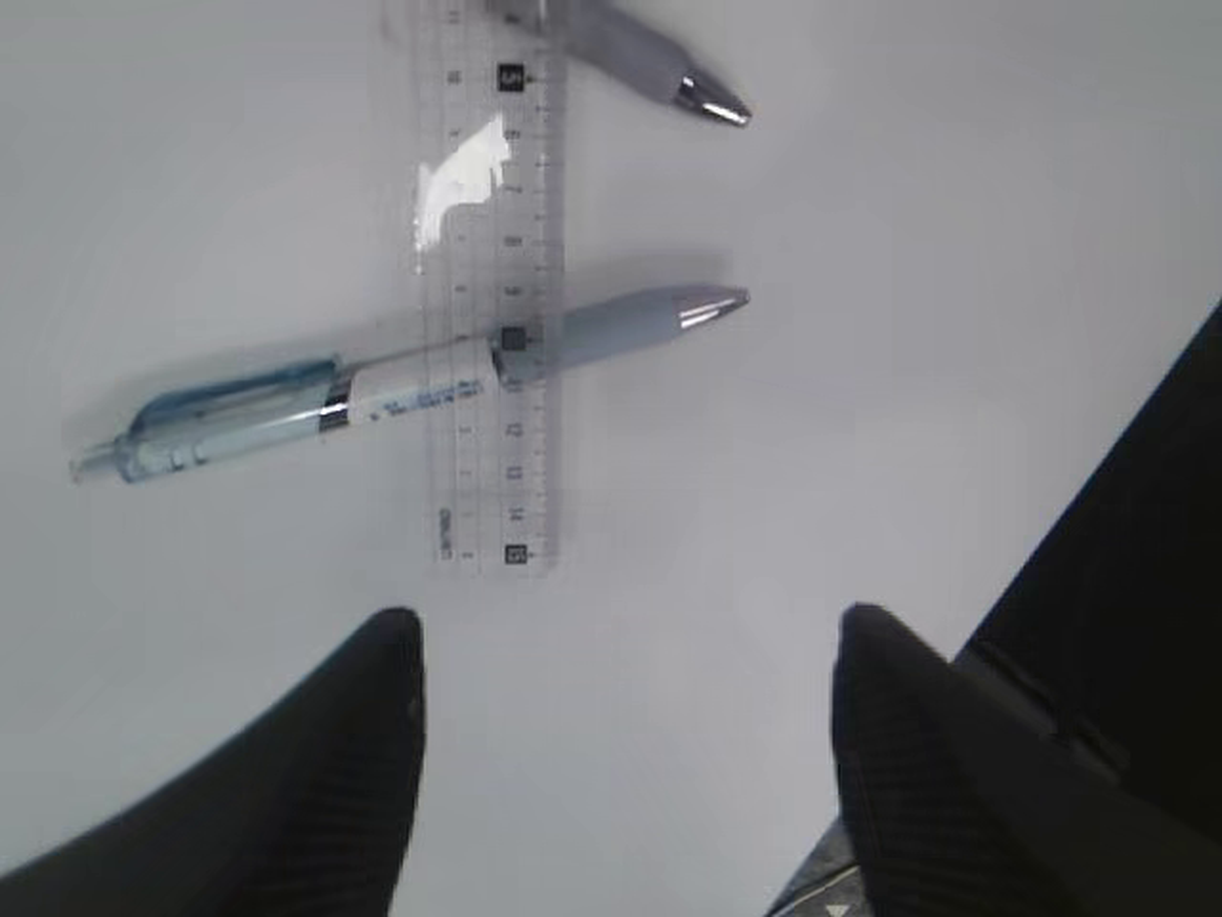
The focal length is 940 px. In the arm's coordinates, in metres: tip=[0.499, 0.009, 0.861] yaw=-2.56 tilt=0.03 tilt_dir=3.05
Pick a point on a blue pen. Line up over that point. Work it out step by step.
Blue pen: at (384, 392)
Going straight down, the gripper lands at: (616, 409)
Offset right in the image ~ -0.049 m
Offset up in the image ~ 0.007 m
Image right, in the arm's axes = (cos(yaw), sin(yaw)) = (cos(-2.56), sin(-2.56)) = (-0.836, -0.549)
Image up, in the arm's axes = (-sin(yaw), cos(yaw)) = (0.549, -0.836)
Move = offset right * image right + offset up * image up = -0.049 * (-0.836, -0.549) + 0.007 * (0.549, -0.836) = (0.045, 0.021) m
Target = tip + move = (0.499, 0.009) + (0.045, 0.021) = (0.544, 0.030) m
Length of the move = sqrt(0.045**2 + 0.021**2) = 0.050 m
Lined up before the move (within 0.02 m)? 0.050 >= 0.02, so no
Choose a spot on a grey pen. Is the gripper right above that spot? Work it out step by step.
Grey pen: at (659, 65)
Going straight down, the gripper lands at: (616, 409)
Offset right in the image ~ 0.008 m
Offset up in the image ~ 0.072 m
Image right, in the arm's axes = (cos(yaw), sin(yaw)) = (cos(-2.56), sin(-2.56)) = (-0.836, -0.549)
Image up, in the arm's axes = (-sin(yaw), cos(yaw)) = (0.549, -0.836)
Move = offset right * image right + offset up * image up = 0.008 * (-0.836, -0.549) + 0.072 * (0.549, -0.836) = (0.033, -0.065) m
Target = tip + move = (0.499, 0.009) + (0.033, -0.065) = (0.532, -0.056) m
Length of the move = sqrt(0.033**2 + (-0.065)**2) = 0.073 m
Lined up (within 0.02 m)? 0.073 >= 0.02, so no
